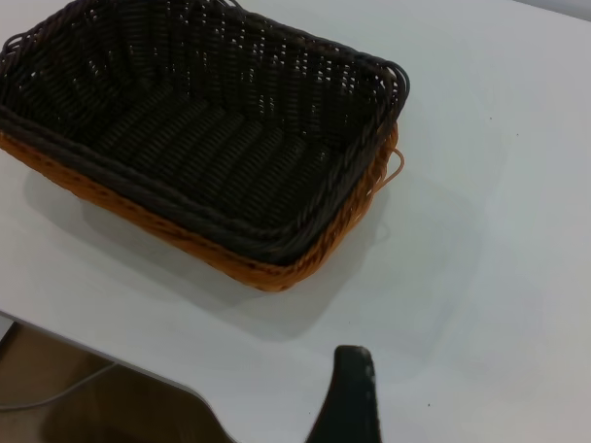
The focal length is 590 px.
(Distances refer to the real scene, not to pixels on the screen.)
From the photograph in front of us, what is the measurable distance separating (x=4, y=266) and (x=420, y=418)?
1.227ft

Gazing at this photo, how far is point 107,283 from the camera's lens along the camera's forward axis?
0.514 m

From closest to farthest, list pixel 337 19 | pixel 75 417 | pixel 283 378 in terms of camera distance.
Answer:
pixel 283 378 < pixel 337 19 < pixel 75 417

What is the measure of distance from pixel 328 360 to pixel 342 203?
132mm

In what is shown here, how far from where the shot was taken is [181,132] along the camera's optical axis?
579 mm

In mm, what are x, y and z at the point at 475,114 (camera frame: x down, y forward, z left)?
(-115, 636, -192)

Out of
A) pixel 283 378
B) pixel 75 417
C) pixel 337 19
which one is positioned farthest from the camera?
pixel 75 417

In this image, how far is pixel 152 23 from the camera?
559mm

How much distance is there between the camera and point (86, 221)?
547mm

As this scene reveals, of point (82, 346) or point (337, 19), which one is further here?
point (337, 19)

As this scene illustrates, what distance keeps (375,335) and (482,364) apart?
0.088 meters

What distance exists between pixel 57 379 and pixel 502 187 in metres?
0.952

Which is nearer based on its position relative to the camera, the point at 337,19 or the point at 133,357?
the point at 133,357

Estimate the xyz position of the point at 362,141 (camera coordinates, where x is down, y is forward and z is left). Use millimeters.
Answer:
(-57, 420, -47)

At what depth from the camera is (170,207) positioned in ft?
1.326

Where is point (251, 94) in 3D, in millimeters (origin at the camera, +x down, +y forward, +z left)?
(-120, 561, 42)

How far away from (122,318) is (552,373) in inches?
13.93

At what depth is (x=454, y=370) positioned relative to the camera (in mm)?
479

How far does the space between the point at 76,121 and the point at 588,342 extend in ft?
1.615

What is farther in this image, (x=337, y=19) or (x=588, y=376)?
(x=337, y=19)

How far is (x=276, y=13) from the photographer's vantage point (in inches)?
28.42

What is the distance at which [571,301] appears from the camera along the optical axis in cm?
51.4

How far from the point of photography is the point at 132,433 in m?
1.116
